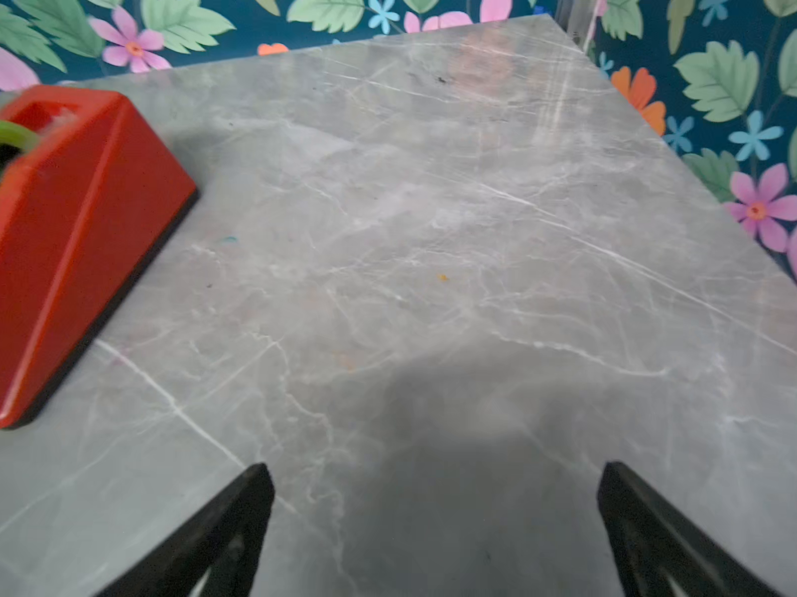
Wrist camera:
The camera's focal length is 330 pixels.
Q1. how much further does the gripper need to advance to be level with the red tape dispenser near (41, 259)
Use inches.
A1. In the pointing direction, the distance still to close between the jaws and the red tape dispenser near (41, 259) is 3.0 in.

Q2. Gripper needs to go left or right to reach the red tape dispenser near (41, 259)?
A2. In this image, the red tape dispenser near (41, 259) sits on the gripper's left.

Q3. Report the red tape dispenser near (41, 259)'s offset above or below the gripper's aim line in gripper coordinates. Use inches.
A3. The gripper's vertical error to the red tape dispenser near (41, 259), expressed in its own frame, is 1.2 in up.

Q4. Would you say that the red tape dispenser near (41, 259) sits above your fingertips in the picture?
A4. Yes.

